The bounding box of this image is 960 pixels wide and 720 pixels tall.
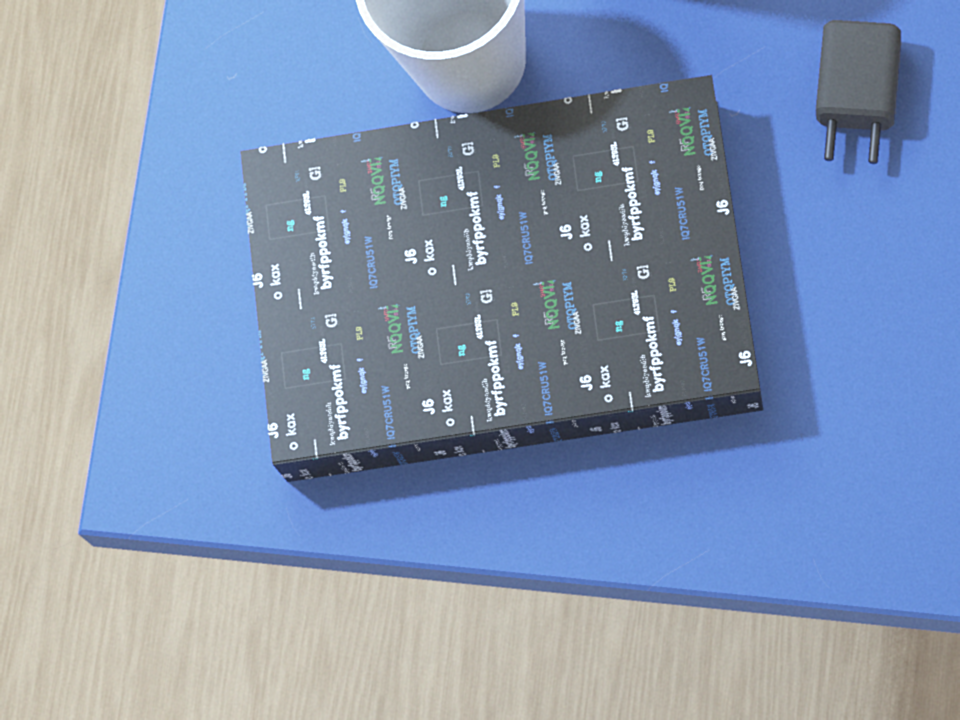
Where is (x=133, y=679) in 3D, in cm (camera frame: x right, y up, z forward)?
(-24.2, -22.3, 214.7)

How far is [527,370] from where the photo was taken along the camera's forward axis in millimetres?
1299

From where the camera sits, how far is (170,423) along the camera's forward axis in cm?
134.9

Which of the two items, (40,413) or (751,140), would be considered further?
(40,413)

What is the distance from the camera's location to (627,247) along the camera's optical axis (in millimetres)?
1307

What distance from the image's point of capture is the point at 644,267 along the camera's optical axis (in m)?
1.304

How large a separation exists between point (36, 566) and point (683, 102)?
3.219 feet

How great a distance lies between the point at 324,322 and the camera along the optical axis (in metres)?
1.317

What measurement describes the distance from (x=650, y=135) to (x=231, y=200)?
0.634 ft

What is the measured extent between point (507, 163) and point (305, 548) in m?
0.187

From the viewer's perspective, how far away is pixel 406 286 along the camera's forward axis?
4.318 ft

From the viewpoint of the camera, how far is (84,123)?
226.7 centimetres

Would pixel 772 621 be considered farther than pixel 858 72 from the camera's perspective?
Yes

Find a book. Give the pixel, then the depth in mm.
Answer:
(498,280), 1311 mm

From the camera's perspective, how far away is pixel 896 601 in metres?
1.284

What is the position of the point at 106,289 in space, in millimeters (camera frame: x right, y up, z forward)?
(-270, 51, 2229)

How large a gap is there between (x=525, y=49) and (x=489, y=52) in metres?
0.075
